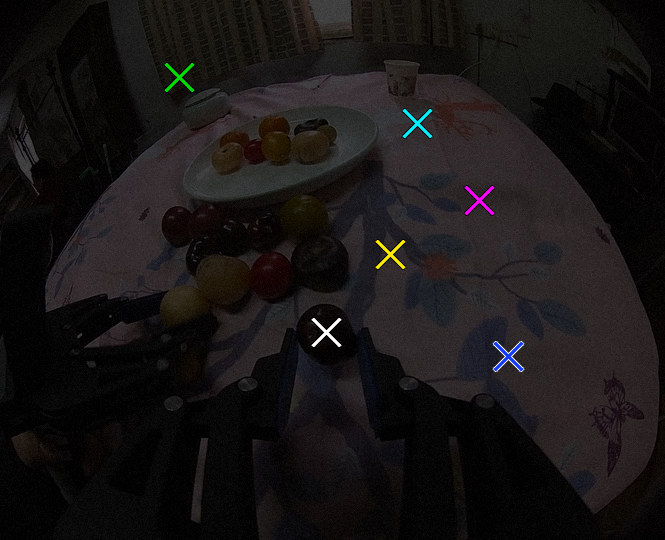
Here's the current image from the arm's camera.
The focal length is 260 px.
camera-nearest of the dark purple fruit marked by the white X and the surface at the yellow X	dark purple fruit marked by the white X
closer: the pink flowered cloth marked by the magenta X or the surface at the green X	pink flowered cloth marked by the magenta X
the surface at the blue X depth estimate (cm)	12.3
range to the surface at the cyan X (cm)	32.5
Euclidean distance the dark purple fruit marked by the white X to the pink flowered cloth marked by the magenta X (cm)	19.8
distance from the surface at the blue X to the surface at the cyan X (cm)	34.4
